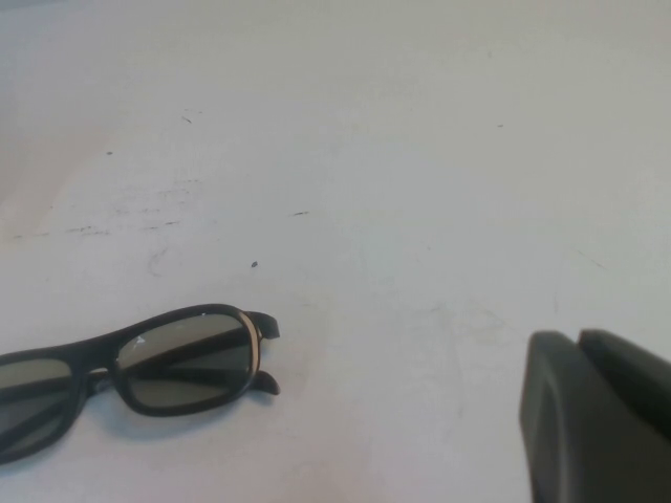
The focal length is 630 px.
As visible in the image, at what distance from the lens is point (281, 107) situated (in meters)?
0.521

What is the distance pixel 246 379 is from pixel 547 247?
0.180 meters

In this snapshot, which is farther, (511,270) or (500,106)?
(500,106)

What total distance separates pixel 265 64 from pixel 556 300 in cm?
37.5

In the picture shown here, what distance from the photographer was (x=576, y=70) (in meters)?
0.498

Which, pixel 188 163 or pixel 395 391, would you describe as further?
pixel 188 163

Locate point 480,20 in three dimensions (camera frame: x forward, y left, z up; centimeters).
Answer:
(59.4, -13.6, 22.7)

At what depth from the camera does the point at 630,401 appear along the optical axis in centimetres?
8.8

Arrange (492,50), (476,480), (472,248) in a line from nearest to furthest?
(476,480) → (472,248) → (492,50)

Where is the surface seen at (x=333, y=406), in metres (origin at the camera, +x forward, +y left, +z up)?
(0.293, 0.000, -0.065)

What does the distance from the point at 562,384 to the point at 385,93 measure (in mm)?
448

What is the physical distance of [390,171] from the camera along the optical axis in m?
0.430

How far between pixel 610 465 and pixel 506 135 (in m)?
0.401

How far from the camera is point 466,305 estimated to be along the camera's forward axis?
32.9 centimetres

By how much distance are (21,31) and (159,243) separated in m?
0.470

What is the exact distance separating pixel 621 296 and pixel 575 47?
29.1 cm

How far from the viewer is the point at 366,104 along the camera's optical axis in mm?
505

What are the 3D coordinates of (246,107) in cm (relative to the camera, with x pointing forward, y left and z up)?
(52.9, 7.2, 13.1)

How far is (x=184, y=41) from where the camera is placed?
651 mm

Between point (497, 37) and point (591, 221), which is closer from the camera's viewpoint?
point (591, 221)

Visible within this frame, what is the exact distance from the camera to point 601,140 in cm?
42.3

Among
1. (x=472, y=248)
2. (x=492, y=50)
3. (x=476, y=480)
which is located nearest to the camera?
(x=476, y=480)

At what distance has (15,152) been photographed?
1.709ft
